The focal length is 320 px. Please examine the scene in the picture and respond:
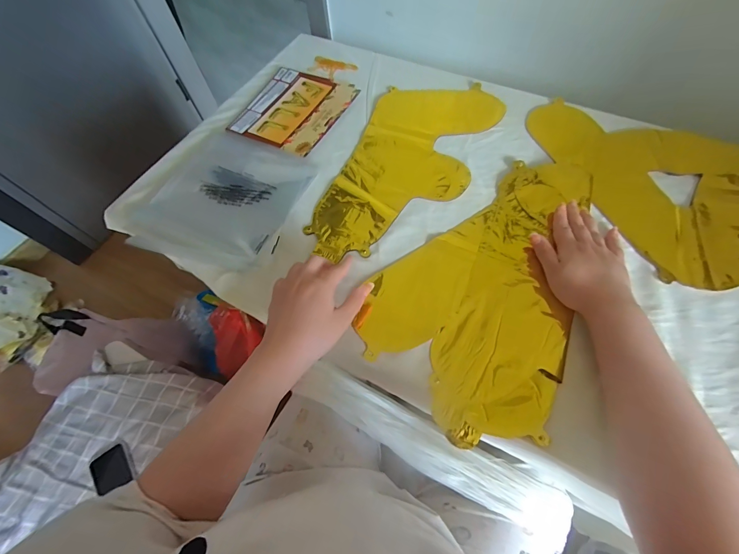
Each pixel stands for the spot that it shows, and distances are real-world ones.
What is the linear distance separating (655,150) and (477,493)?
60.2 centimetres

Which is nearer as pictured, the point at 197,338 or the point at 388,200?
the point at 388,200

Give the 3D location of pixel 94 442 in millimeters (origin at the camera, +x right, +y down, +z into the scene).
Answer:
(-562, 338, 664)

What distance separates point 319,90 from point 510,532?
2.604ft

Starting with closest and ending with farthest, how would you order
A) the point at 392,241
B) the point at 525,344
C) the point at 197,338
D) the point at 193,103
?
the point at 525,344 < the point at 392,241 < the point at 197,338 < the point at 193,103

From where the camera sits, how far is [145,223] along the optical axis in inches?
19.05

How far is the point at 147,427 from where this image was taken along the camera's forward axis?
0.68 meters

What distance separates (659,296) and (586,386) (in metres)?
0.16

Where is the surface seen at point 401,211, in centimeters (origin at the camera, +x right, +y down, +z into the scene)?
(4.9, -9.9, 48.8)

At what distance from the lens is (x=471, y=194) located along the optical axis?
19.50 inches

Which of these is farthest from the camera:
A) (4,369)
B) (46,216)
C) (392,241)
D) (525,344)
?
(46,216)

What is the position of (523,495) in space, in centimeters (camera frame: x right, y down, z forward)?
(23.4, 33.2, 49.2)

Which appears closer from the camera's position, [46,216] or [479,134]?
[479,134]

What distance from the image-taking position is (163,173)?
54.1cm

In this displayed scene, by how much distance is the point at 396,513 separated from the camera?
41.8cm

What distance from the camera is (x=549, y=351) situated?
0.38 meters

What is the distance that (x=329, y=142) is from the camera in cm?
55.6

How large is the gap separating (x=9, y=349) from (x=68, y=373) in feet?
1.92

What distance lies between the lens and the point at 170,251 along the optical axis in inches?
18.54

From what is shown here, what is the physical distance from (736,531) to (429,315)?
297 mm

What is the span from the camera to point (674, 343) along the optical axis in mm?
376

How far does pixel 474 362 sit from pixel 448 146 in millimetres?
361
